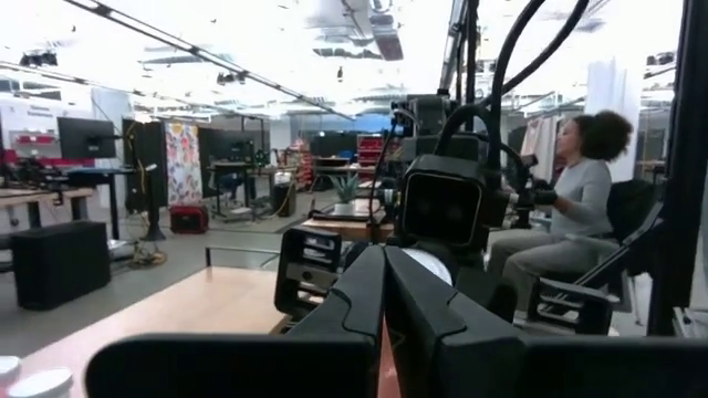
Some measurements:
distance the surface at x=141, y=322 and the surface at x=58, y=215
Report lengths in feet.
11.9

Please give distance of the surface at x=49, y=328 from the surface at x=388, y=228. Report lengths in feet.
7.6

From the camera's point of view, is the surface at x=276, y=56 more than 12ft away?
yes

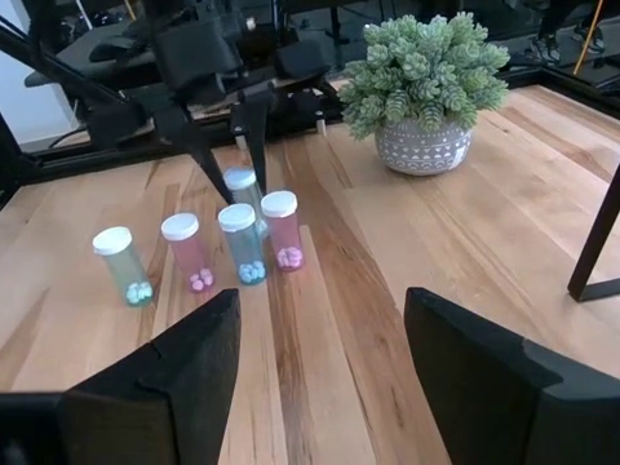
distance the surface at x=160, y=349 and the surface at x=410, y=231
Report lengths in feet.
1.0

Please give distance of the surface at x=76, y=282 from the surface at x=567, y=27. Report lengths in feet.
11.1

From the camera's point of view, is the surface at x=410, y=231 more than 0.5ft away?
yes

